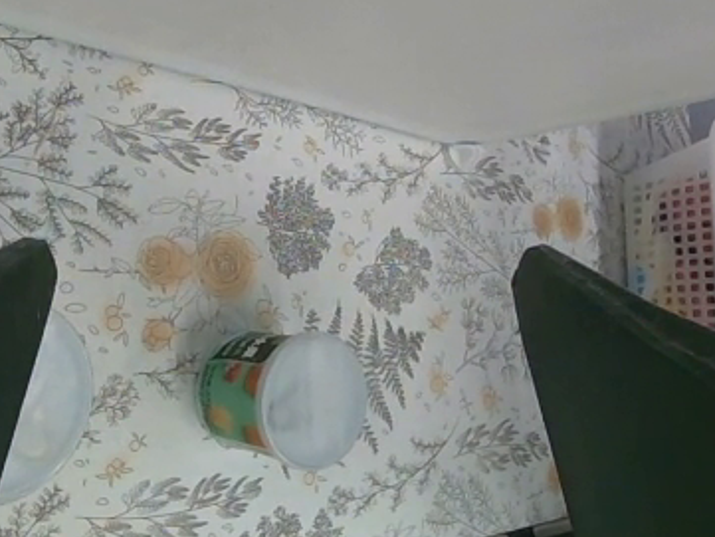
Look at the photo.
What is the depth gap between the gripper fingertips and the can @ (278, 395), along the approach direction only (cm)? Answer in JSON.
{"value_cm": 7.4}

